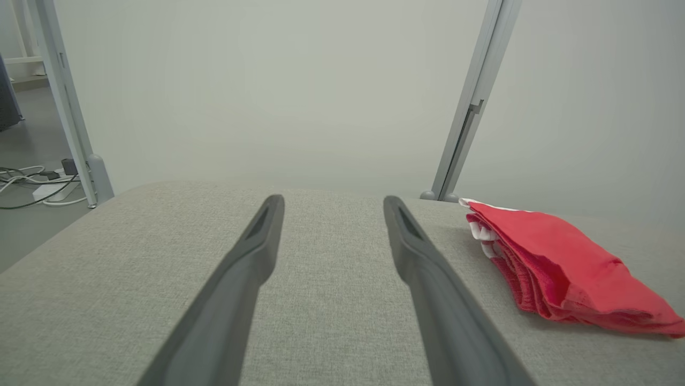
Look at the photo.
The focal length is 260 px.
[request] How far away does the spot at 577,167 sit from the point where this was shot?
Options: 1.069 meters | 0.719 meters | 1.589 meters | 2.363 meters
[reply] 0.719 meters
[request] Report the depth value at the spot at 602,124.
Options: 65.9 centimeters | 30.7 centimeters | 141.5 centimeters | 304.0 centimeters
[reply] 65.9 centimeters
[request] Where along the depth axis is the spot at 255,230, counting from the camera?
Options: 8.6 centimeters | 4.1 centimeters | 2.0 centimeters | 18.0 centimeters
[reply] 8.6 centimeters
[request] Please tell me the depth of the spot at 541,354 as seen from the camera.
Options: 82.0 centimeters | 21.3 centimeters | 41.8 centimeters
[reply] 21.3 centimeters
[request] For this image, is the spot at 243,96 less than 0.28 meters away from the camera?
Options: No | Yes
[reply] No
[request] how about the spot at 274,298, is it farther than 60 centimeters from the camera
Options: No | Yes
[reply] No
